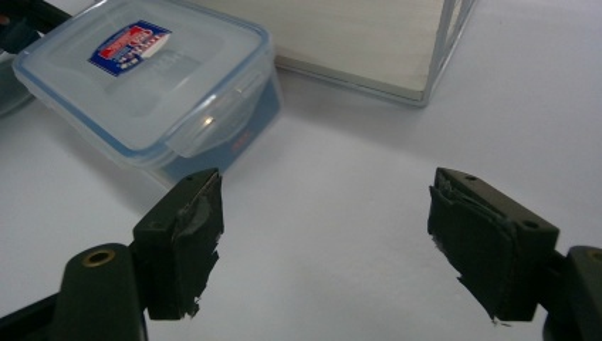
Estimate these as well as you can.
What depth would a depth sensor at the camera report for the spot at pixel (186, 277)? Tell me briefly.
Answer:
7.2 centimeters or so.
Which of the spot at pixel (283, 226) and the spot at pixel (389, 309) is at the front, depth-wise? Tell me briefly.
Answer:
the spot at pixel (389, 309)
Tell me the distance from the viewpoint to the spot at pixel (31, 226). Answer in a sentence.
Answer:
The camera is 24.0 centimeters from the spot at pixel (31, 226).
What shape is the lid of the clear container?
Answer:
It is a rectangle with rounded corners.
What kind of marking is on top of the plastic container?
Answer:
It has a blue and red label with white lettering.
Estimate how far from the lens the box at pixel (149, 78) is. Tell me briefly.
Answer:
Maybe 19.9 centimeters.
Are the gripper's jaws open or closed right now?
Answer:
They are open.
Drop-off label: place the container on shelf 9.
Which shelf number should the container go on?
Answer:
Shelf 9
